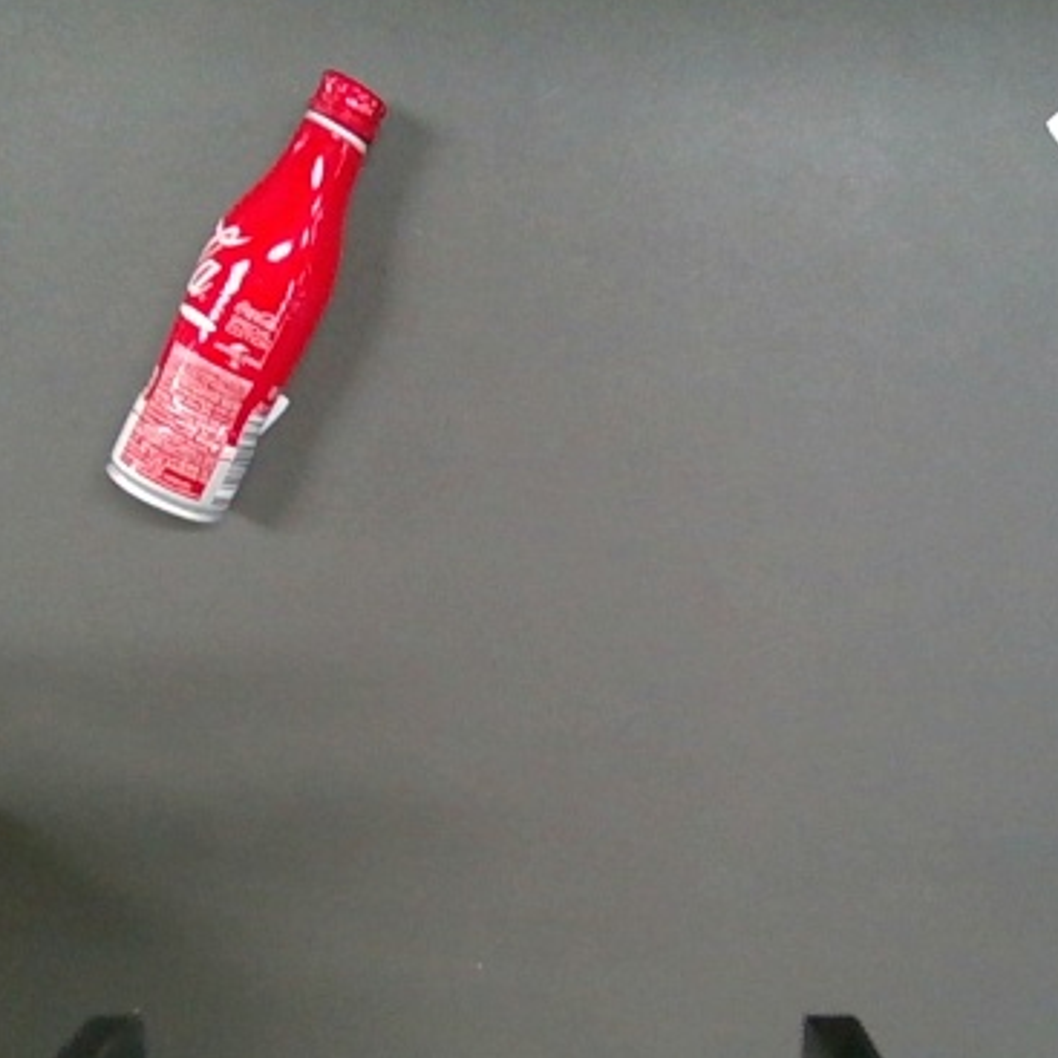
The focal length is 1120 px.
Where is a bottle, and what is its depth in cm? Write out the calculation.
Pixel: (260, 292)
Edges: (162, 509), (355, 81)
Size in pixels = √((355 - 162)² + (509 - 81)²) = 470 px
Physical size ≈ 18.7 cm
Distance = focal length · physical size / size in pixels = 1120 · 18.7 / 470 = 44.6 cm
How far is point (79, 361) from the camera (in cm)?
48.8
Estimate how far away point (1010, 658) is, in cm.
52.1
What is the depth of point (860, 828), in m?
0.542
